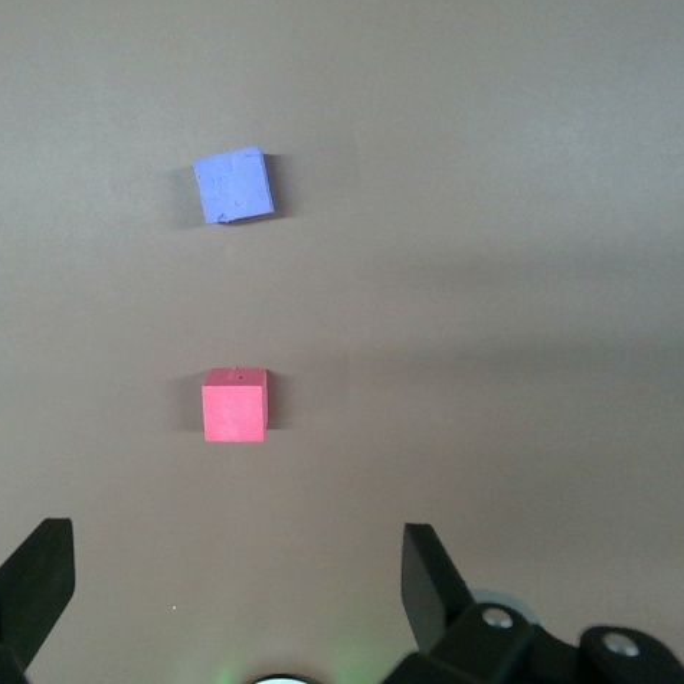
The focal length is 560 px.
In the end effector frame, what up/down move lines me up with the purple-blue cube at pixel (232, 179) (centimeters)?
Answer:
Should be 18.1 centimeters up.
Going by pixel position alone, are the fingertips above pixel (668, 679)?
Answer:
Yes.
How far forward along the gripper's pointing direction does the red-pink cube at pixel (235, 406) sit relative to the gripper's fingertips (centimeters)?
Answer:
38.9 centimeters forward.
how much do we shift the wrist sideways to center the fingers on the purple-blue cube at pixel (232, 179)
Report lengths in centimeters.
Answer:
I'd say 2.8 centimeters to the left.
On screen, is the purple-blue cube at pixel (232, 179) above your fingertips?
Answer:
Yes.
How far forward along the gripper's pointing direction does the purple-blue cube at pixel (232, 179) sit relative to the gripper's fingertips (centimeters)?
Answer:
Close to 35.7 centimeters.
